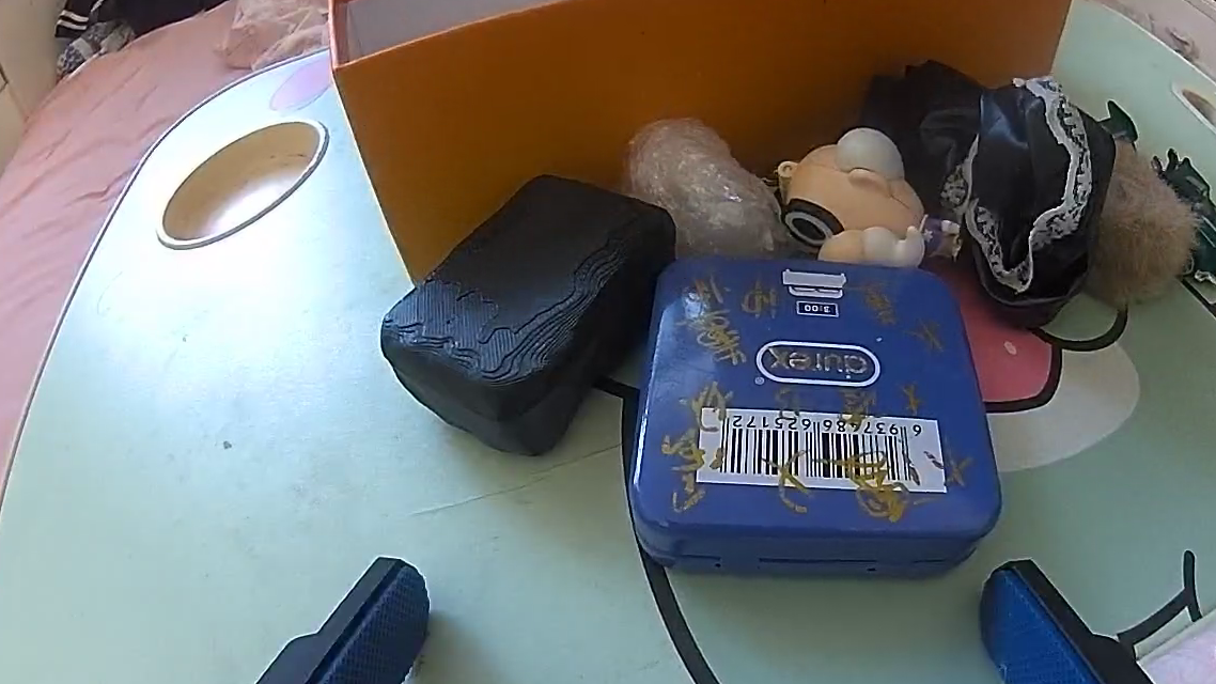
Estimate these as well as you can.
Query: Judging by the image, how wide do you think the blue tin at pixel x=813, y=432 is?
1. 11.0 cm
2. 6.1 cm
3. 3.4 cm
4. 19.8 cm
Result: 2. 6.1 cm
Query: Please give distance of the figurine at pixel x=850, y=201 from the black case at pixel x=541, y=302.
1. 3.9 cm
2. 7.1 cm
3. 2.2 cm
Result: 2. 7.1 cm
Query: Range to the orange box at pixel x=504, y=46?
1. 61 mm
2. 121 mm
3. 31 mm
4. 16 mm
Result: 2. 121 mm
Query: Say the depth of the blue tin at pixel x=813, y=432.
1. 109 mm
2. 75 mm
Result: 1. 109 mm
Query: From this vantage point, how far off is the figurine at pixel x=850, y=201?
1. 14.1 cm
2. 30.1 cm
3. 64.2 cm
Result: 1. 14.1 cm
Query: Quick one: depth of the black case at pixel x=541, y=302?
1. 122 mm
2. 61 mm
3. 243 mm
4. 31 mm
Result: 1. 122 mm
